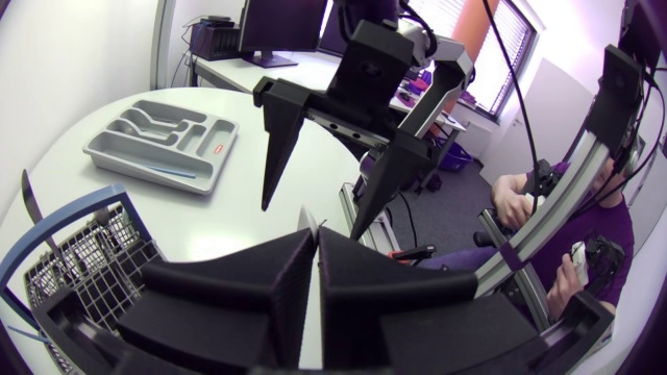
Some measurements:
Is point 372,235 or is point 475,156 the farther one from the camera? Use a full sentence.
Checking point 372,235 against point 475,156, the farther from the camera turns out to be point 475,156.
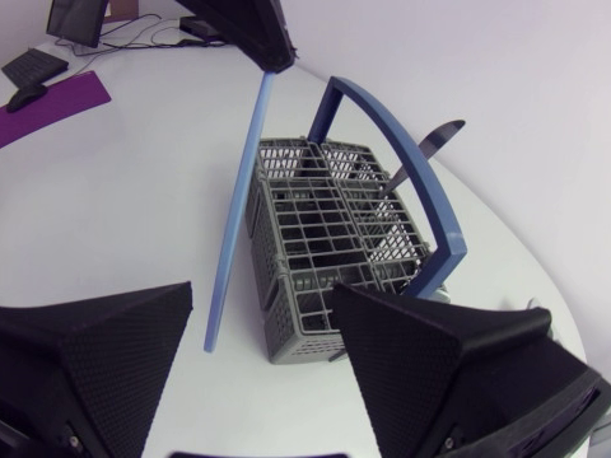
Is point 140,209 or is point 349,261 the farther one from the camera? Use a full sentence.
Checking point 140,209 against point 349,261, the farther from the camera turns out to be point 140,209.
